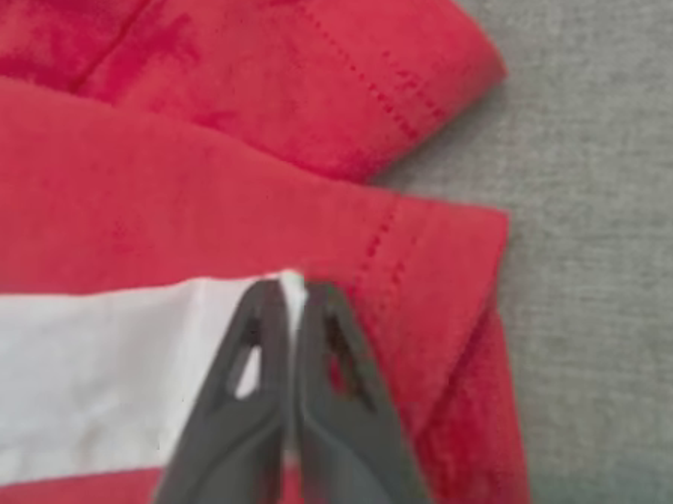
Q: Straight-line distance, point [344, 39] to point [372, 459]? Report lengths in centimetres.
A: around 7 centimetres
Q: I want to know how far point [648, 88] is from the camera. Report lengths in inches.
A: around 5 inches
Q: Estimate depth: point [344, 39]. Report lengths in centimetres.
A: around 12 centimetres
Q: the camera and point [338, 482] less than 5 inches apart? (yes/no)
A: yes
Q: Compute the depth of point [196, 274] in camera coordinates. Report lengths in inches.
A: around 4 inches
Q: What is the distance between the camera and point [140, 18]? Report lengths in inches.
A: around 5 inches
